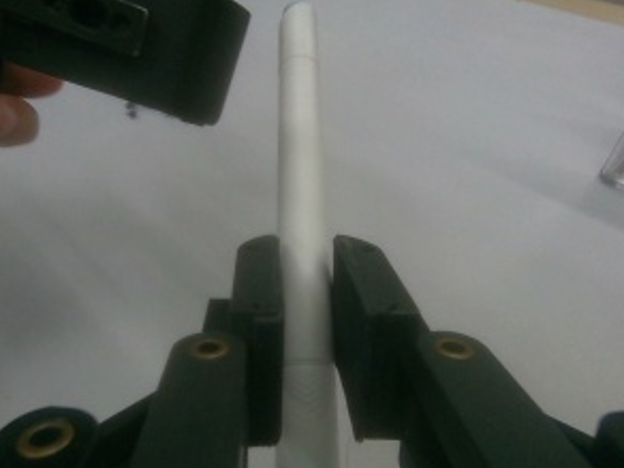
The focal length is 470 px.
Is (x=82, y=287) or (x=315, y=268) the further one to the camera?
(x=82, y=287)

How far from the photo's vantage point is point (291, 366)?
82 mm

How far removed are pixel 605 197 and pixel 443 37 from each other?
0.180 meters

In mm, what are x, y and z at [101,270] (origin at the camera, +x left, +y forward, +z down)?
(93, 197, 16)

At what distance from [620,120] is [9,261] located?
333 mm

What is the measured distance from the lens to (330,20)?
1.232 ft

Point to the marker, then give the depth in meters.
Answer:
(300,146), 0.104 meters

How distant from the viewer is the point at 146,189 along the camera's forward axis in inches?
9.21

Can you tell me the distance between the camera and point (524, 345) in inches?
7.10

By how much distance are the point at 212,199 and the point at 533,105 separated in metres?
0.202

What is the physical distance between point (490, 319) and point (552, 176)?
4.01 inches

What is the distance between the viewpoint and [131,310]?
0.602ft

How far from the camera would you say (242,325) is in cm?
6.8

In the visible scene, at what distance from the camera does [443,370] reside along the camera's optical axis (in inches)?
2.49

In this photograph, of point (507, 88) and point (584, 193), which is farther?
point (507, 88)

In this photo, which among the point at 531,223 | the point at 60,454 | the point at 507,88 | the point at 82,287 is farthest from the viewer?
the point at 507,88

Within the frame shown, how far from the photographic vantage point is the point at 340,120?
280 mm

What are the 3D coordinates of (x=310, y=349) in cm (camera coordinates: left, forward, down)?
(0.0, 8.3, 2.1)
